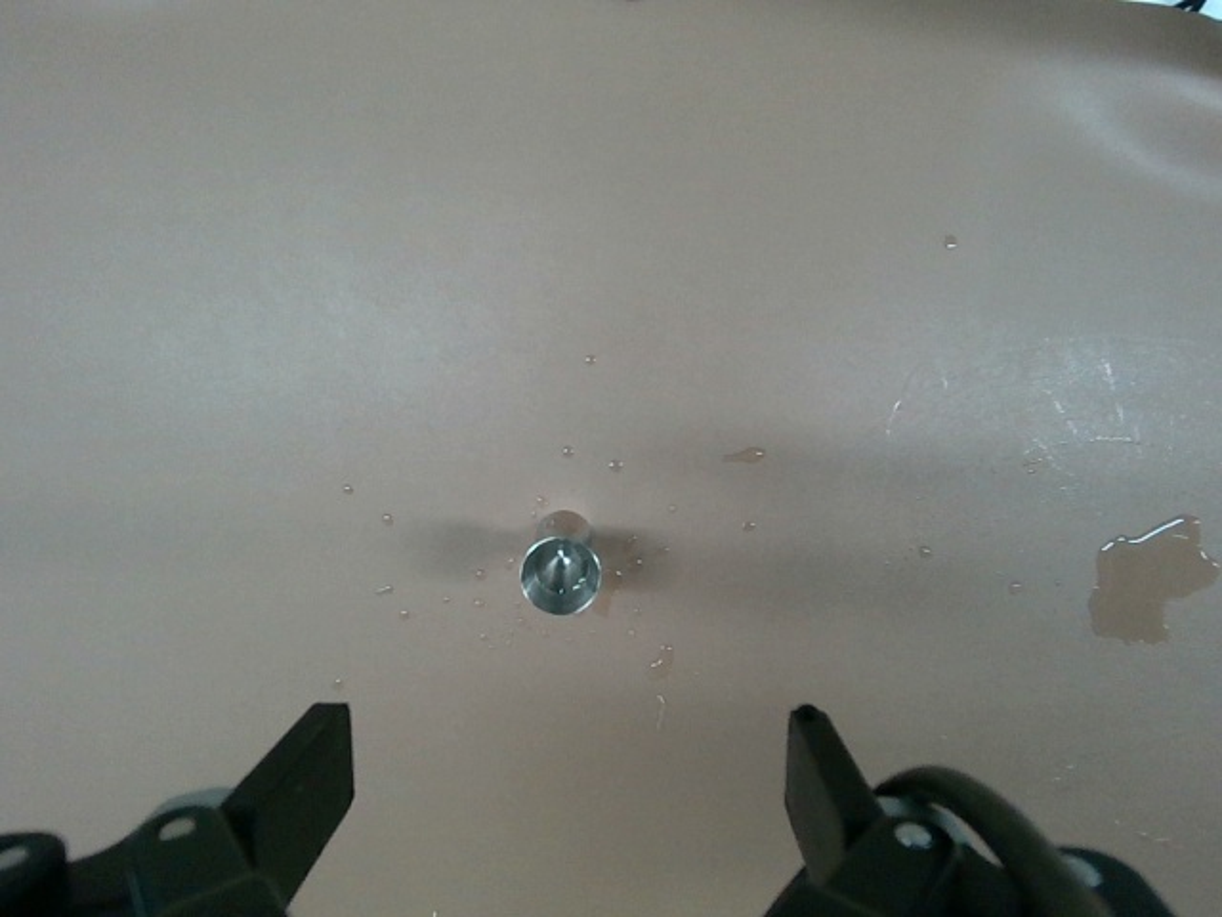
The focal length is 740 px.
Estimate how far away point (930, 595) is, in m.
0.580
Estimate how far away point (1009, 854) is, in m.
0.116
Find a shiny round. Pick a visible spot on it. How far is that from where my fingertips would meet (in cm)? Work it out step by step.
Where the fingertips would meet: at (570, 746), depth ~ 16.4 cm
Shiny round: at (569, 577), depth ~ 45.4 cm
Forward = object depth - fingertip depth = 45.4 - 16.4 = 29.0 cm
Right of the fingertips ~ -1.8 cm
Down from the fingertips ~ 0.6 cm
Total distance = sqrt(forward**2 + right**2 + down**2) = sqrt(29.0**2 + (-1.8)**2 + 0.6**2) = 29.1 cm
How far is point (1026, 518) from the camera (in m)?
0.578
